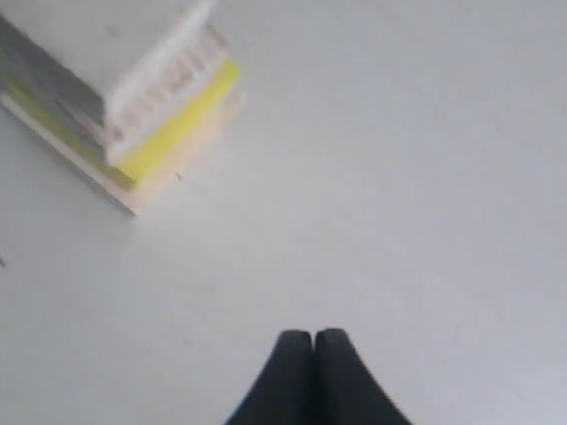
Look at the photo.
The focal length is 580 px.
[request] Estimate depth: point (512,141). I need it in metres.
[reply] 0.418 metres
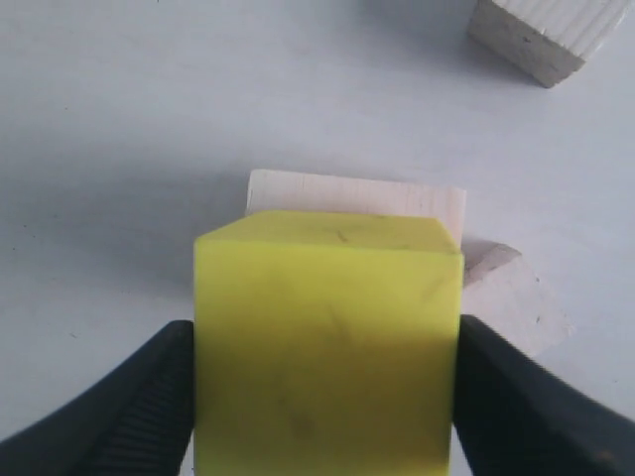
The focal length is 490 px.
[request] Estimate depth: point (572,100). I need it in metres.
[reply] 0.235 metres
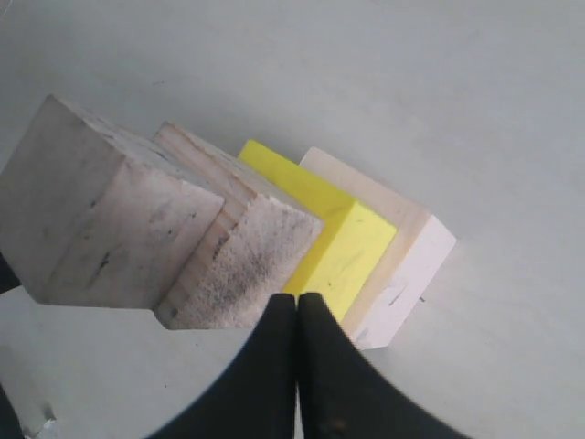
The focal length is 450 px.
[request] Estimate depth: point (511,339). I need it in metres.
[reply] 0.259 metres
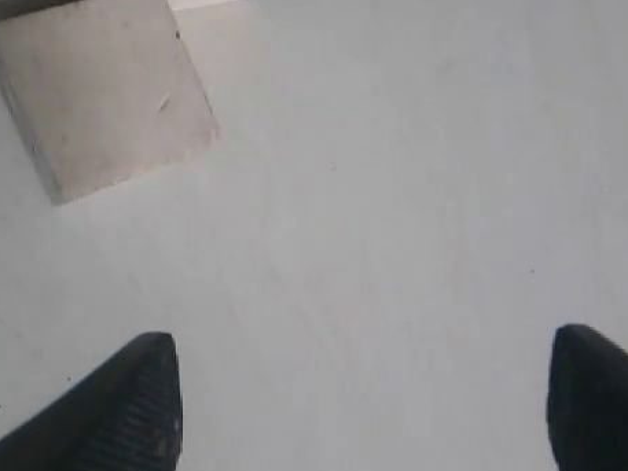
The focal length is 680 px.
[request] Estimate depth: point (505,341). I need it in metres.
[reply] 0.246 metres
